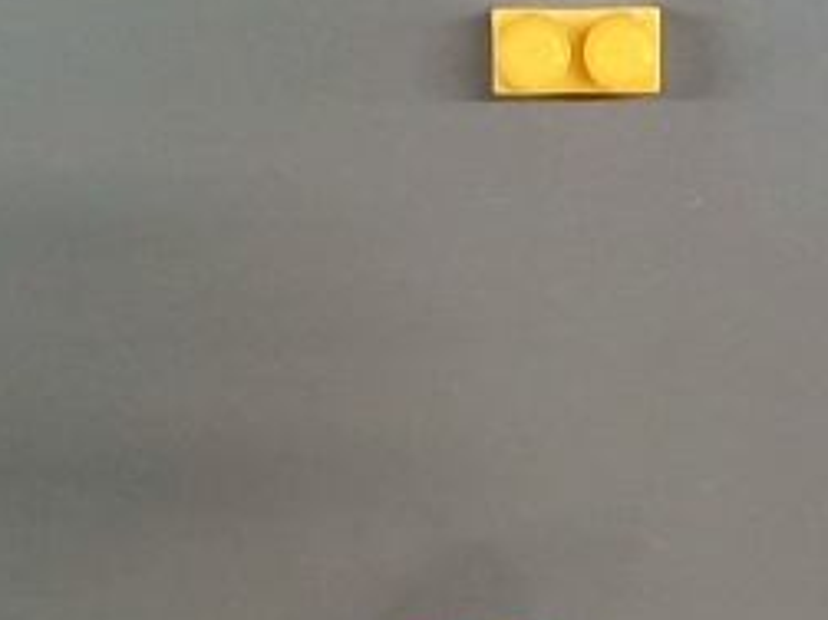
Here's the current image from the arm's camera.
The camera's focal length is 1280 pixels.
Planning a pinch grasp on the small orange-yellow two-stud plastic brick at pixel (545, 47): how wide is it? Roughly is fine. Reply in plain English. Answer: To fit around the small orange-yellow two-stud plastic brick at pixel (545, 47), the fingers should spread 3 cm.
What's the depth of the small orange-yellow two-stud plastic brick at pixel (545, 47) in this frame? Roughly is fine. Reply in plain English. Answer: The small orange-yellow two-stud plastic brick at pixel (545, 47) lies at roughly 46 cm from the camera.
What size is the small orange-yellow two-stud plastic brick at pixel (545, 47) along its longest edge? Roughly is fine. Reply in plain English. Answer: The actual length of the small orange-yellow two-stud plastic brick at pixel (545, 47) is close to 6 cm.
